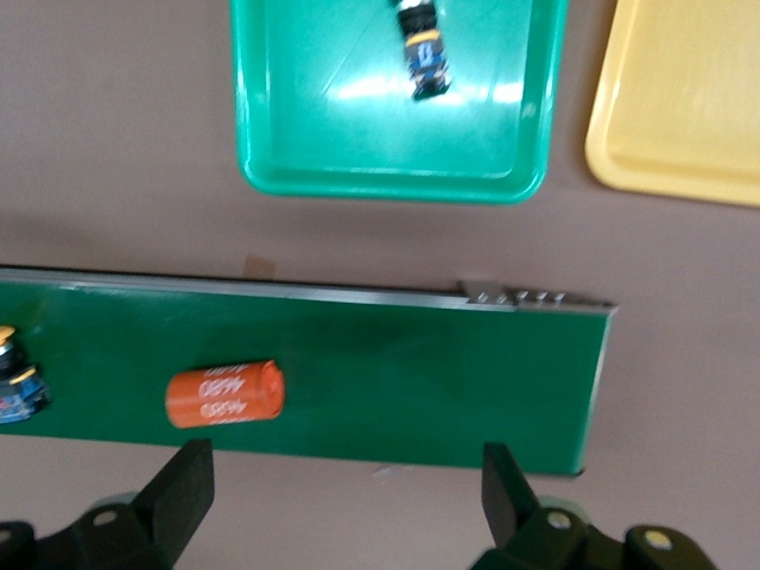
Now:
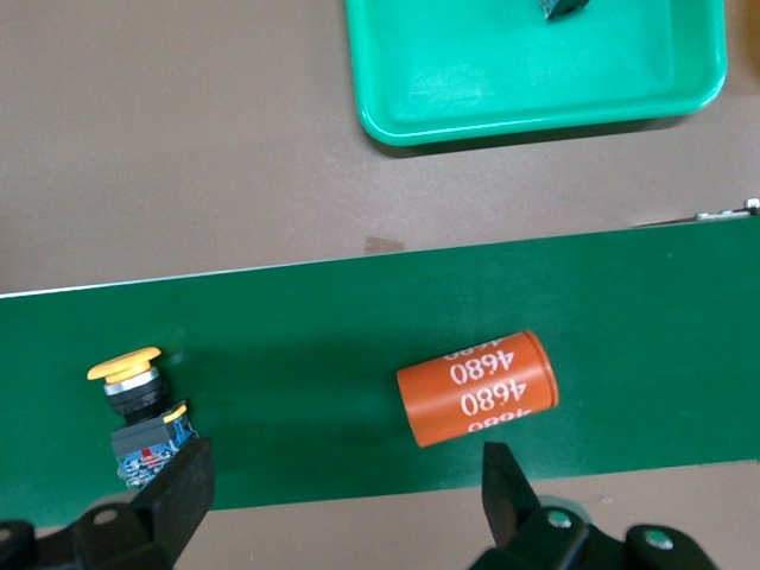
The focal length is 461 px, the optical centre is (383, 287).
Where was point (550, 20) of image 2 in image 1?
[416, 99]
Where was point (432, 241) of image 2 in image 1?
[296, 266]
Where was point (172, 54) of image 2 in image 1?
[90, 75]
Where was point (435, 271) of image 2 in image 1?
[268, 311]
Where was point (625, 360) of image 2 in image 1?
[399, 392]
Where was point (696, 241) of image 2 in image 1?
[464, 321]
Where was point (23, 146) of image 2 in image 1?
out of view
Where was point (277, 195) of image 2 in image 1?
[176, 210]
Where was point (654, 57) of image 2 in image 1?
[498, 146]
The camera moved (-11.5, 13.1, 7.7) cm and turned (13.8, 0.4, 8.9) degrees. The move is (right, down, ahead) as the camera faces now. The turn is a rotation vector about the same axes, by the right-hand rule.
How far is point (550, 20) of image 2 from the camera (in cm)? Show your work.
In image 1: (416, 99)
Lens distortion: small
Without the rotation = (416, 99) rotated by (-13.8, -0.4, -8.9) degrees = (391, 216)
Shift in y = 216 − 20 = 196 px
Pixels from centre = 216 − 287 = -71 px
Depth = (focal length × move down − pixels from centre × move ahead) / shift = (461 × 13.1 − (-71) × 7.7) / 196 = (6039.1 − (-546.7)) / 196 = 6585.8 / 196 = 33.6 cm
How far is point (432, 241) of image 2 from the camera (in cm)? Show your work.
In image 1: (296, 266)
Lens distortion: small
Without the rotation = (296, 266) rotated by (-13.8, -0.4, -8.9) degrees = (297, 392)
Shift in y = 392 − 241 = 151 px
Pixels from centre = 392 − 287 = 105 px
Depth = (focal length × move down − pixels from centre × move ahead) / shift = (461 × 13.1 − 105 × 7.7) / 151 = (6039.1 − 808.5) / 151 = 5230.6 / 151 = 34.6 cm
